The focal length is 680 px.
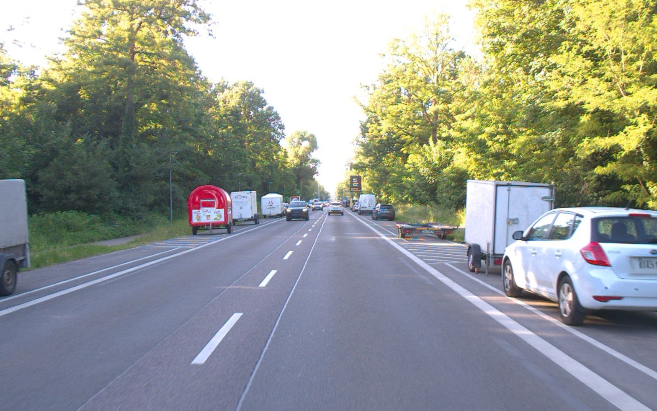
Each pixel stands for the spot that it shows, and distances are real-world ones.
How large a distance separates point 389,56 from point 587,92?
47256 millimetres

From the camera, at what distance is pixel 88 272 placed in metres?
16.7

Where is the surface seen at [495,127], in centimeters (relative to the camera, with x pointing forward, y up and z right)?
(3838, 422, 959)

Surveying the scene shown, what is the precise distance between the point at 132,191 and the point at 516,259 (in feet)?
117

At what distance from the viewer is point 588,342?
7.56m

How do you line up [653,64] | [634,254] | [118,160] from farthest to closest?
[118,160] → [653,64] → [634,254]

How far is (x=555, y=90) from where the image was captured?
25716 mm

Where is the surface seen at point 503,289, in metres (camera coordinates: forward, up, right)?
(12.34, -1.47, 3.21)

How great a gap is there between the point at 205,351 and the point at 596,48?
2564cm

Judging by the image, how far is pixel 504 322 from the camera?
29.0 feet

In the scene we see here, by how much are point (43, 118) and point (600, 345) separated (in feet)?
138

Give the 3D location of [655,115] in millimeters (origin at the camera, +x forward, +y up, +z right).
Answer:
(24224, 3109, 11915)

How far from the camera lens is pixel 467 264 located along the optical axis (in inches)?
683

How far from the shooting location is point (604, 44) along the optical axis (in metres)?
25.1

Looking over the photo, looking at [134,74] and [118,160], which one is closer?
[134,74]

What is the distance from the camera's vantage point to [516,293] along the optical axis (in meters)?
11.3

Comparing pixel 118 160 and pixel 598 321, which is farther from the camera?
pixel 118 160

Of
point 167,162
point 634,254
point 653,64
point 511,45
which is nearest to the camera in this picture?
point 634,254

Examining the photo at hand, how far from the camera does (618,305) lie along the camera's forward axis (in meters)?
8.17

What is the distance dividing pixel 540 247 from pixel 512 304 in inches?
40.5

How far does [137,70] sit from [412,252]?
24.5 m

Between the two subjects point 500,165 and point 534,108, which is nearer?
point 534,108

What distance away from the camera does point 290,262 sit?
17.5 m
